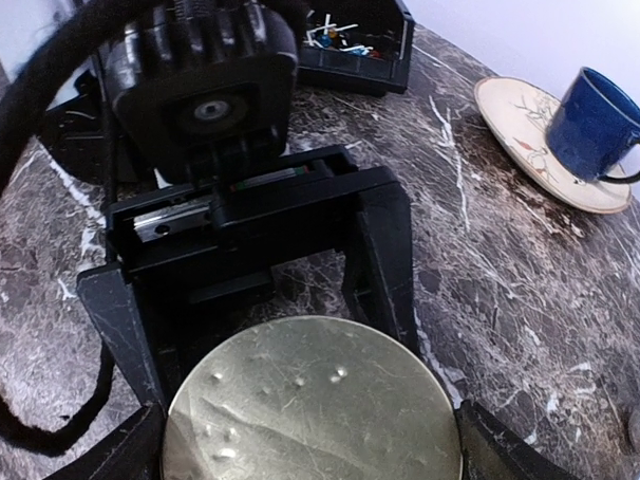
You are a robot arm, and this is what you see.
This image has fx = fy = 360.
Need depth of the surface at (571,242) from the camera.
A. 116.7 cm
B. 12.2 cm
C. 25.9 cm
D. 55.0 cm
C
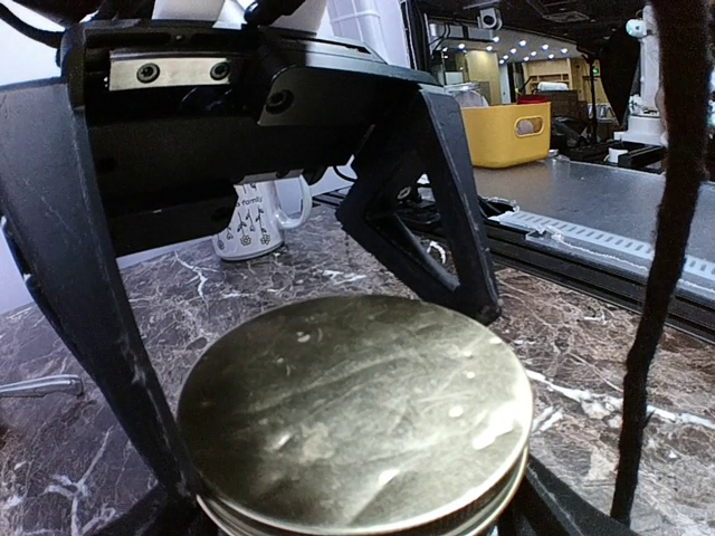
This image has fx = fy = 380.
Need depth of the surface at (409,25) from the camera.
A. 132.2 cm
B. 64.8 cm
B
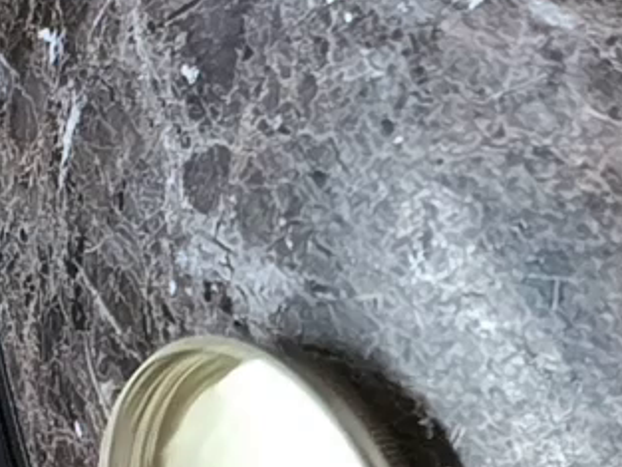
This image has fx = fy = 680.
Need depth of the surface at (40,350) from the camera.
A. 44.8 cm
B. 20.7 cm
B
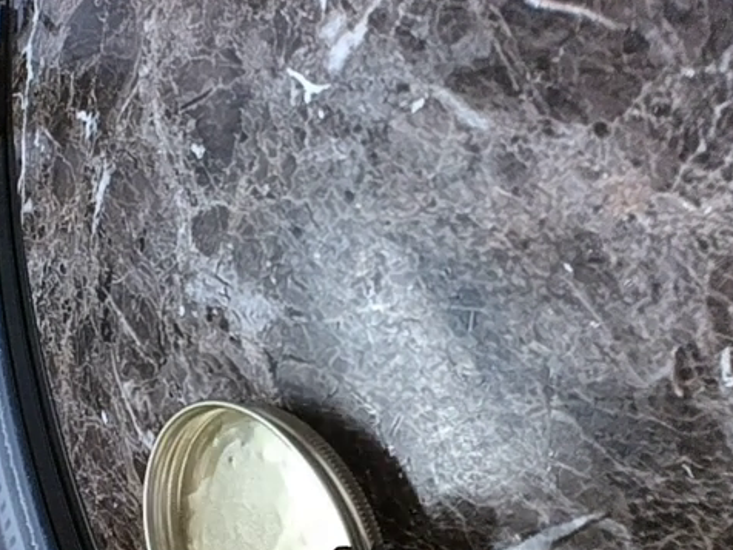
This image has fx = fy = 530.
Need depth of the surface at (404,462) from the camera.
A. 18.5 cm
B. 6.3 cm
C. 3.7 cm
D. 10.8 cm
D
